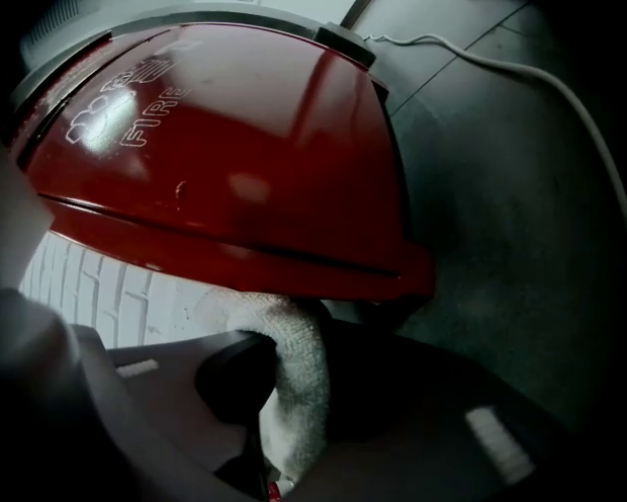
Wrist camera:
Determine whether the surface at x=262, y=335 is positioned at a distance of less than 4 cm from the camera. No.
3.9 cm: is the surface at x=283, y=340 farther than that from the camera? Yes.
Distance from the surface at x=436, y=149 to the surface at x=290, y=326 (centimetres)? Roughly 17.4 cm.
